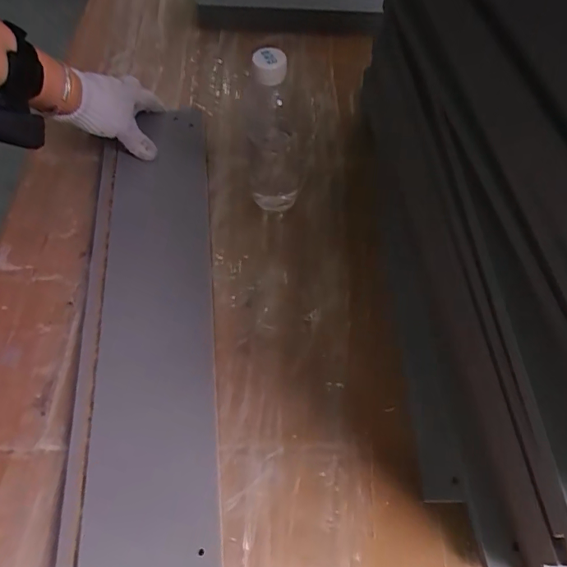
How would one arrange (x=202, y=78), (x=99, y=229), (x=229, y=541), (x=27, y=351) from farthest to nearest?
(x=202, y=78) > (x=99, y=229) > (x=27, y=351) > (x=229, y=541)

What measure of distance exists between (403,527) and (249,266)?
297mm

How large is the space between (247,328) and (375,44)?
17.76 inches

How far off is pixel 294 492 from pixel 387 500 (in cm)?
8.0

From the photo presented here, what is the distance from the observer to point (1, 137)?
46.0 cm

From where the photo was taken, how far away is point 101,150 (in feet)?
1.955

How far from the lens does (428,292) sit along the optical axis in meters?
0.504

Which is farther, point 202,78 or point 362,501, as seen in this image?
point 202,78

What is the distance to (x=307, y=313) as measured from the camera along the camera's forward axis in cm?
48.8

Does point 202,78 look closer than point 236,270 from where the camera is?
No

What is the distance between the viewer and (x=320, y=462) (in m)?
0.412

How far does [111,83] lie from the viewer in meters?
0.563

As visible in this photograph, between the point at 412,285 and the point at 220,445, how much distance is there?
26.2 centimetres

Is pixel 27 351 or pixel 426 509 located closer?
pixel 426 509

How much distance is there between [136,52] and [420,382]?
66.7cm

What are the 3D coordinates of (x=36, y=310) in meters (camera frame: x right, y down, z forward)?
(-0.263, 0.028, 0.490)

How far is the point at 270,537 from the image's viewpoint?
0.381m

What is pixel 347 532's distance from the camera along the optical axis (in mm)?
383

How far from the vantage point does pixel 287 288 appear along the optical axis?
20.25 inches

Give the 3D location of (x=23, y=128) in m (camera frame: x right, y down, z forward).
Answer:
(-0.267, -0.159, 0.471)

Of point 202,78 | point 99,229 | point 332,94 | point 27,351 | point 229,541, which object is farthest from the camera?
point 202,78

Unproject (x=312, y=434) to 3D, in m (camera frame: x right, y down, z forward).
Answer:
(0.027, 0.140, 0.426)

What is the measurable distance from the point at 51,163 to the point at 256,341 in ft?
1.237
